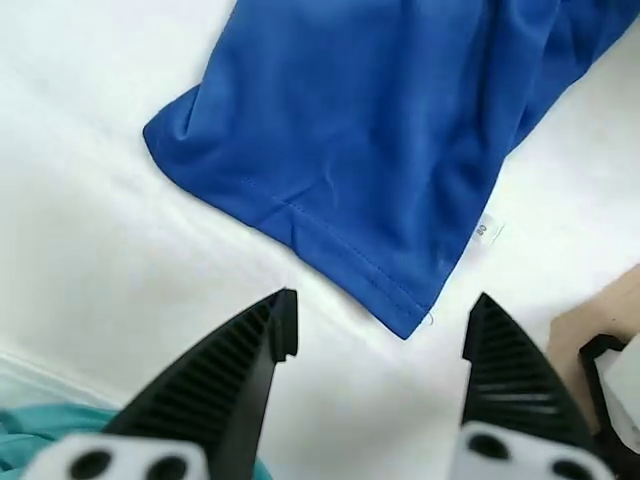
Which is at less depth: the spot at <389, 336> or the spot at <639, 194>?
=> The spot at <639, 194>, by the look of it.
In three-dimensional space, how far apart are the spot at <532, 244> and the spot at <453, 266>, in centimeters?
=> About 4 cm apart.
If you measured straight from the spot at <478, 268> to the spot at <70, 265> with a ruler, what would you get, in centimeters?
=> Approximately 21 cm.
